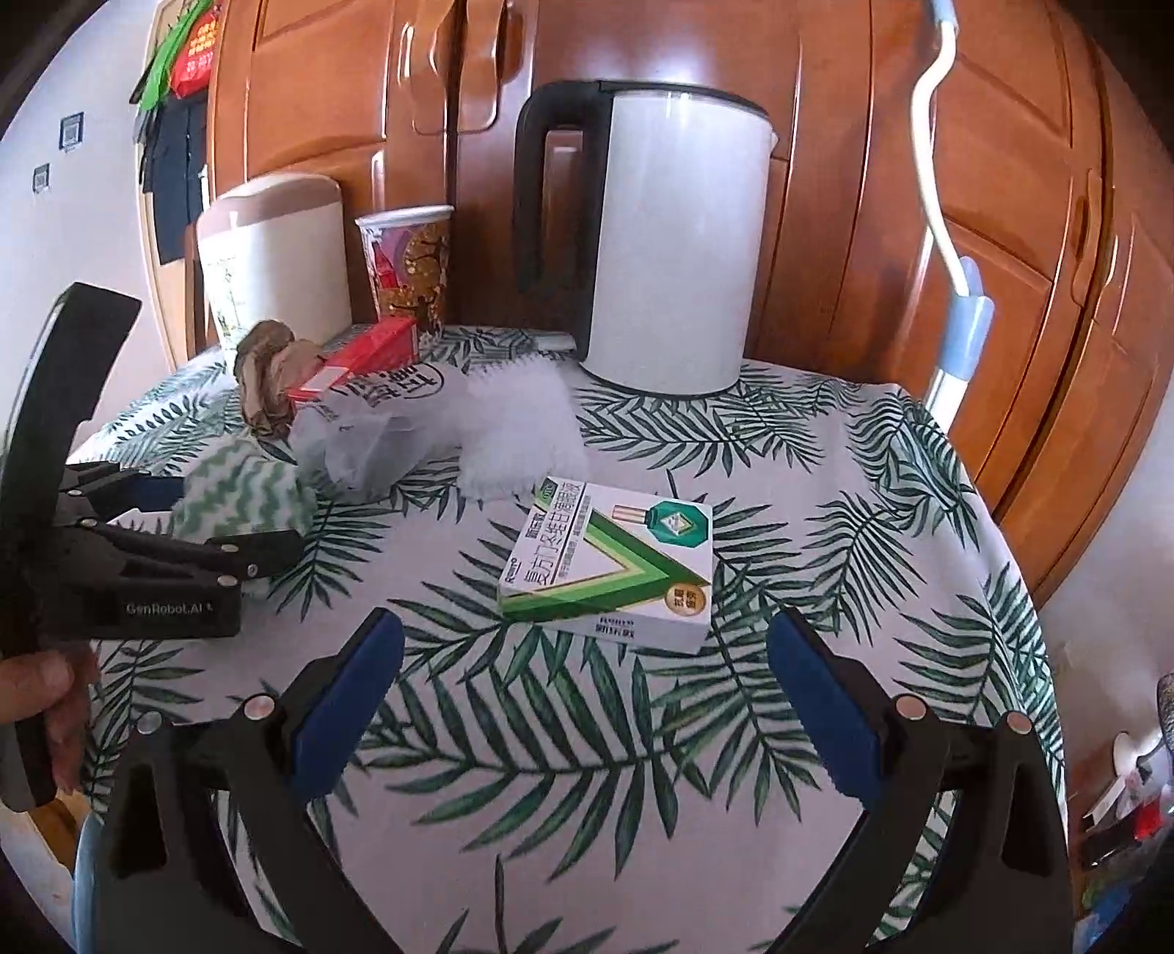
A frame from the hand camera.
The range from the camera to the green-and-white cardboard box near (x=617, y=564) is 17 cm.
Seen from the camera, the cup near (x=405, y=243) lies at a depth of 31 cm.
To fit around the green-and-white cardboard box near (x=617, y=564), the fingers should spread 8 cm.
